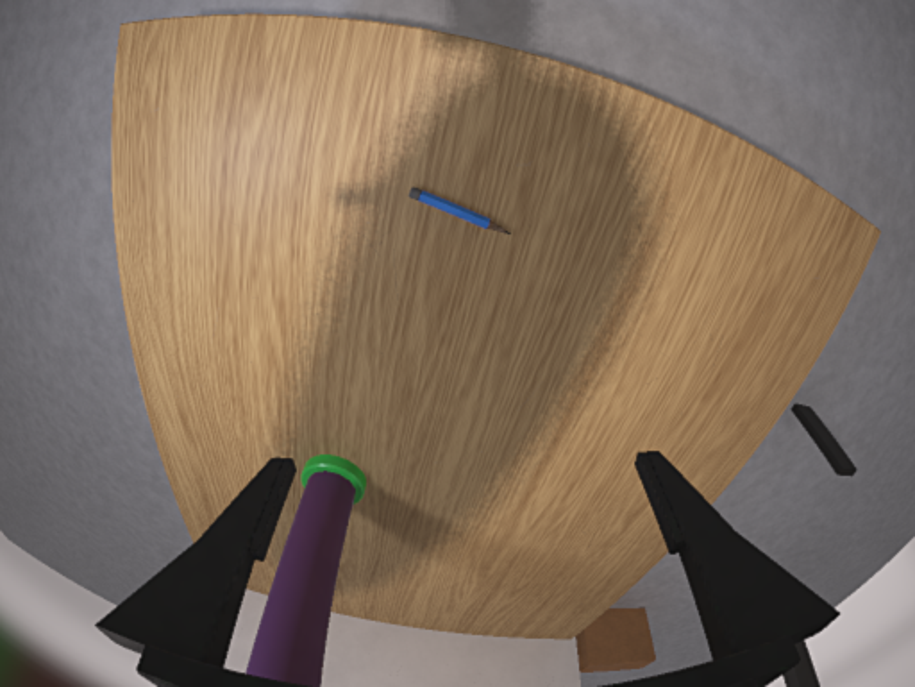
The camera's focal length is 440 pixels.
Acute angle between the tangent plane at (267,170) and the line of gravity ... 90°
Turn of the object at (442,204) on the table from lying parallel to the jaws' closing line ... 25°
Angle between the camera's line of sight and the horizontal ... 58°
